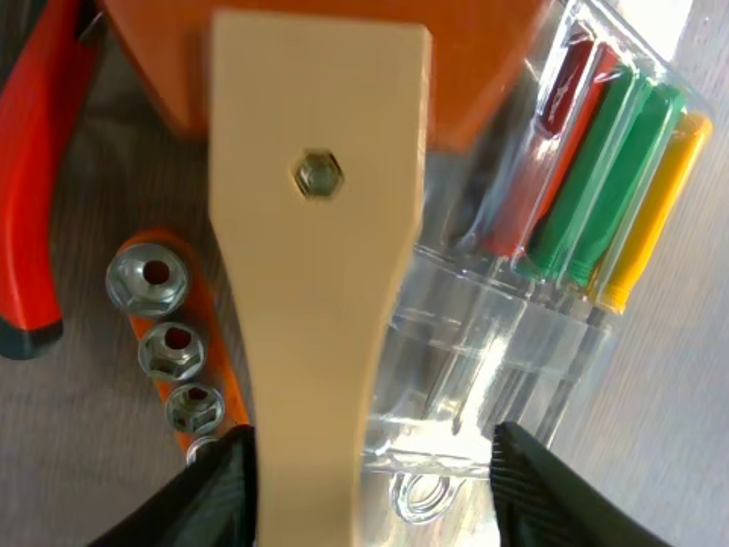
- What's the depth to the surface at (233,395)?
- about 11.7 centimeters
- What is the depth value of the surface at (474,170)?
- about 11.1 centimeters
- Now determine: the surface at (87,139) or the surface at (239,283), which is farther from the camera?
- the surface at (87,139)
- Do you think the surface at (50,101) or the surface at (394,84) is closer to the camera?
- the surface at (394,84)
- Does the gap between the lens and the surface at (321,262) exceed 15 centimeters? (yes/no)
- no
